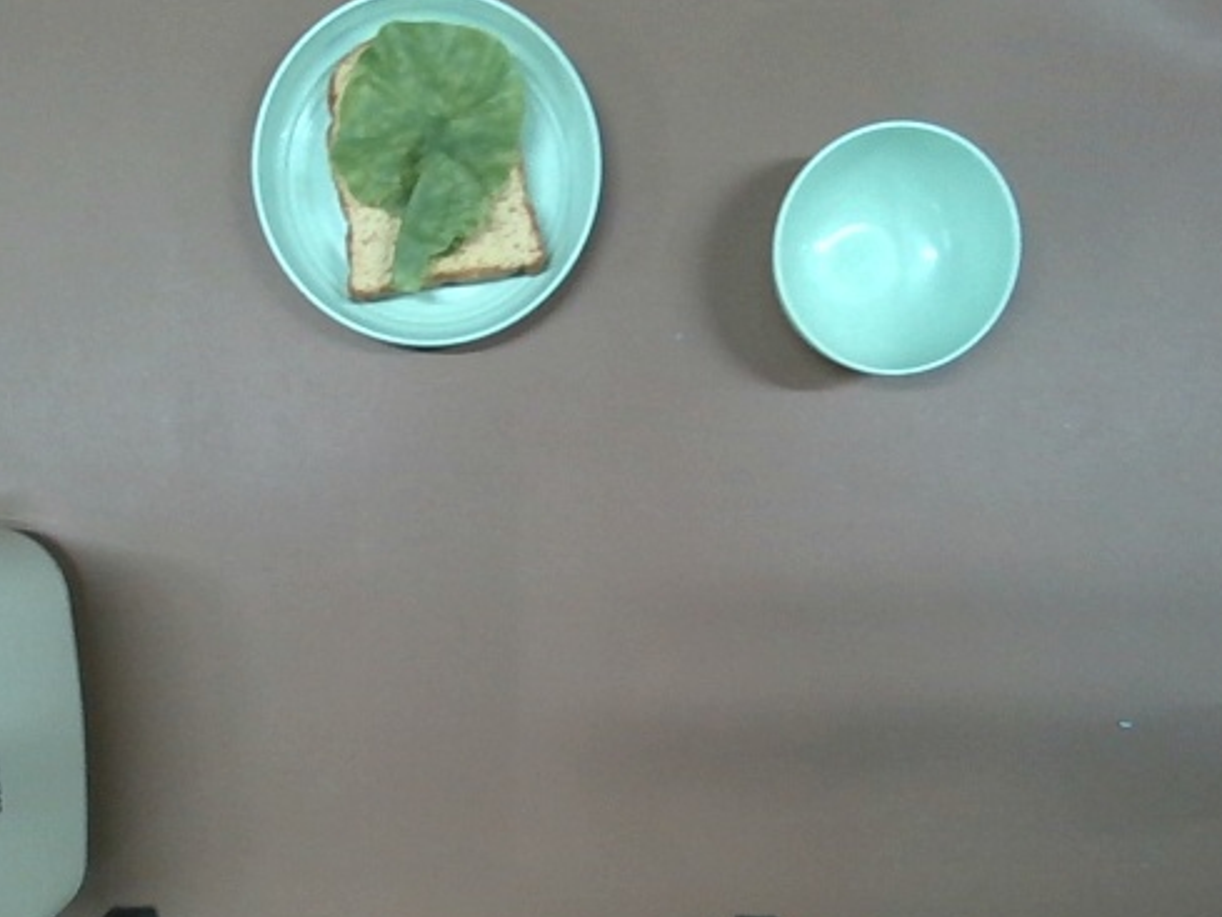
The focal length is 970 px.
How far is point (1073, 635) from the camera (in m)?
0.61
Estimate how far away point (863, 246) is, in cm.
57.0
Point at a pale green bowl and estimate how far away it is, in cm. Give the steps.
Position in the image: (895, 243)
Edge pixels: (897, 121), (897, 373)
Size in the image = 373 − 121 = 252 px
Actual size ≈ 13.5 cm
Distance = focal length × actual size ÷ size in the image = 970 × 13.5 ÷ 252 = 52.0 cm
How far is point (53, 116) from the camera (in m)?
0.57
